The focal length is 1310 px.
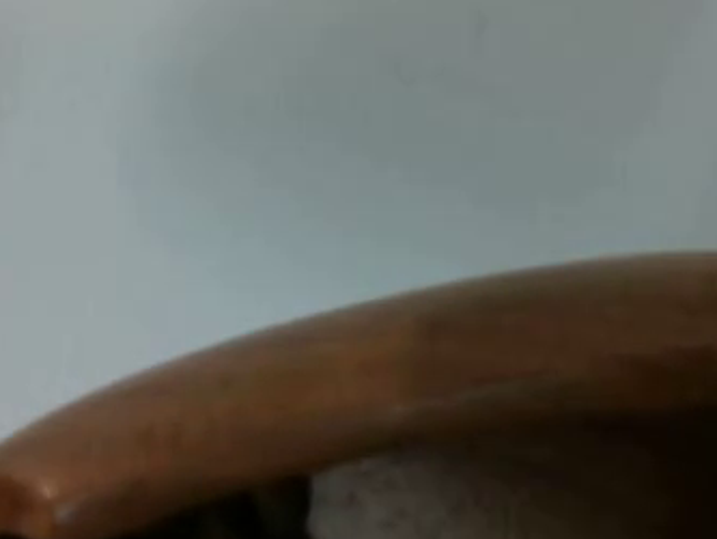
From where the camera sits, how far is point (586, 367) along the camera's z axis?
0.346 feet

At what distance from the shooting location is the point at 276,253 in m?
0.27

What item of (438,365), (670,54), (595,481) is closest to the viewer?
(438,365)

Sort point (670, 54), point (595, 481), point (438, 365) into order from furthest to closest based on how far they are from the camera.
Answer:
point (670, 54) → point (595, 481) → point (438, 365)

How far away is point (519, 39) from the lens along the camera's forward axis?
0.27m

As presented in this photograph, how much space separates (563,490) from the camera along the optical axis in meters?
0.13

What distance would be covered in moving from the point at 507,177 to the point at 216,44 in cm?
6.5

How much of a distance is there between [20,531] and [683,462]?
0.06 m

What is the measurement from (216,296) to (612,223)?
0.08 m

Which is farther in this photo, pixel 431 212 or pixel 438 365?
pixel 431 212

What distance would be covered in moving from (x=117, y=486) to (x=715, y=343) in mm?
51

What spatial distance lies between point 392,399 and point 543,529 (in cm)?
3.3

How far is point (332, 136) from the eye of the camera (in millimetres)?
267

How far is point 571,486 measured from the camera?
0.13 m

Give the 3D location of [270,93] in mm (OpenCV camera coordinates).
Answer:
(-18, -36, 267)

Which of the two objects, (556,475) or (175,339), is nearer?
(556,475)

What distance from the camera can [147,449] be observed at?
0.364 ft

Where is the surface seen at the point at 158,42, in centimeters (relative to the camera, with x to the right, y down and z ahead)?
(-4.0, -4.6, 26.7)

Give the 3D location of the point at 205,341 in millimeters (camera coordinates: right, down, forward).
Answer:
(-31, 15, 269)

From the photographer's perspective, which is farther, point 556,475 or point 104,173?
point 104,173

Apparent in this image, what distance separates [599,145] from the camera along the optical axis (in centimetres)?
26.5

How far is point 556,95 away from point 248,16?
65 mm

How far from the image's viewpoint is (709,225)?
0.868 ft
